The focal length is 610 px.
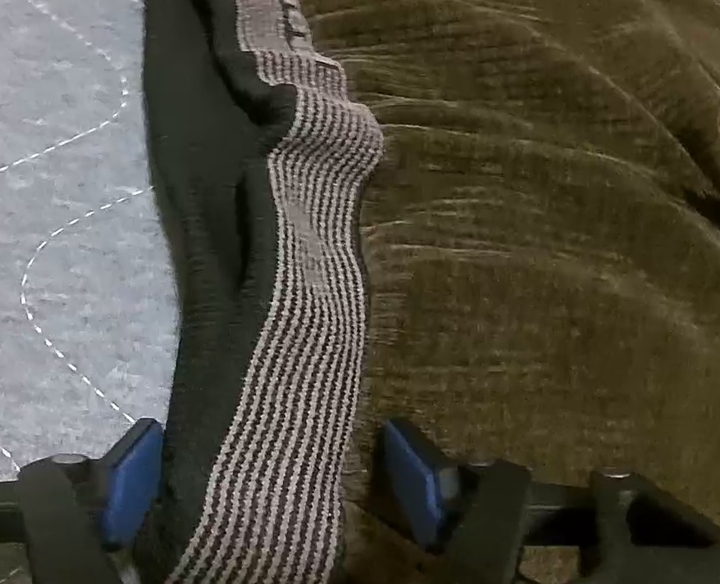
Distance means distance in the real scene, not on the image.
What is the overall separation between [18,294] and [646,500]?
0.165 metres

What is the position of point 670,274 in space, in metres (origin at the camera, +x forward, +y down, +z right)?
(0.229, -0.007, 0.129)

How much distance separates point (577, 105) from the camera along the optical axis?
0.803ft

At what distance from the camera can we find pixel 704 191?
10.26 inches

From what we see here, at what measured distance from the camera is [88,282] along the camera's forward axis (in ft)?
0.544

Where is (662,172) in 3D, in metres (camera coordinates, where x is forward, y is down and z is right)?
(0.254, -0.054, 0.141)

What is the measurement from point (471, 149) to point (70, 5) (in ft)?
0.548

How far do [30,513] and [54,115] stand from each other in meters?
0.154

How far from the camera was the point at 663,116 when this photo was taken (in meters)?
0.275

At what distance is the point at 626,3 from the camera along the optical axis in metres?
0.309

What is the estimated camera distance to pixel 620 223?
0.721 ft

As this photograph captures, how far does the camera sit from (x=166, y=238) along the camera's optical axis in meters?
0.180

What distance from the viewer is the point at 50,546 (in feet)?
0.220

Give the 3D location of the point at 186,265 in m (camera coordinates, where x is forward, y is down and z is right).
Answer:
(0.173, -0.008, -0.051)

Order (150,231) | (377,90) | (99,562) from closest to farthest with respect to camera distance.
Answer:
(99,562)
(150,231)
(377,90)

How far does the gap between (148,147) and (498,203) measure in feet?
0.397

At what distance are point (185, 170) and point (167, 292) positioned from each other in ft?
0.126

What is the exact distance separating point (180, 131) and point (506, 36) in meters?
0.145

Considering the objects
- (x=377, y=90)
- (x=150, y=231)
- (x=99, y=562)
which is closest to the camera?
(x=99, y=562)

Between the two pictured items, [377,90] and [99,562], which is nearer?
[99,562]

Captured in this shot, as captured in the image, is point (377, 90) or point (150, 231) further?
point (377, 90)

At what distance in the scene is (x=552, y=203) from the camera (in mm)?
215
